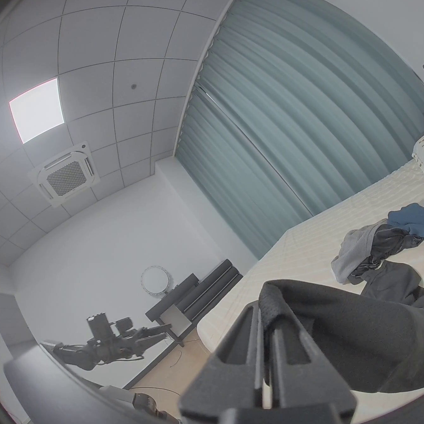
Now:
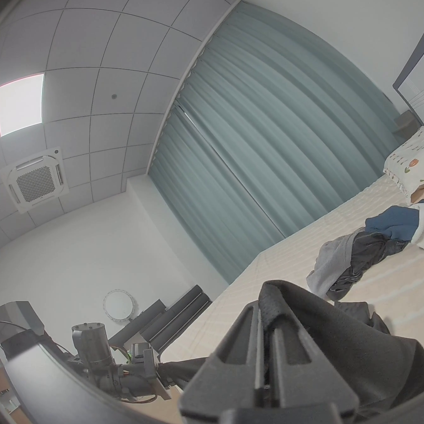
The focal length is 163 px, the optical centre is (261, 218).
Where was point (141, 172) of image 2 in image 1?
[168, 155]
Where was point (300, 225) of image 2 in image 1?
[327, 203]
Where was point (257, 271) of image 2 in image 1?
[285, 248]
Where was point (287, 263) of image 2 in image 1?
[314, 243]
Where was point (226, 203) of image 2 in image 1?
[254, 181]
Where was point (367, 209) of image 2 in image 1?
[393, 195]
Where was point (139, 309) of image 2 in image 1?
[174, 283]
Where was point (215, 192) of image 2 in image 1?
[242, 171]
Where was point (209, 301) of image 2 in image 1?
[239, 275]
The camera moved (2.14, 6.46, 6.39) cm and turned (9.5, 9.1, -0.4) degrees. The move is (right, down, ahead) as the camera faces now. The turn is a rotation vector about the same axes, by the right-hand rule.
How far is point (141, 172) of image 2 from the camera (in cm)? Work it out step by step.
Same point in image 1: (168, 155)
Lens distortion: too large to triangulate
Depth ≈ 273.8 cm
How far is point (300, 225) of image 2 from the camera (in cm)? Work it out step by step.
Same point in image 1: (327, 203)
Lens distortion: small
Without the rotation = (327, 203) rotated by (-9.5, -9.1, 0.4) degrees = (298, 231)
Disparity in y = 231 − 225 = 6 px, too small to triangulate
Depth ≈ 178.6 cm
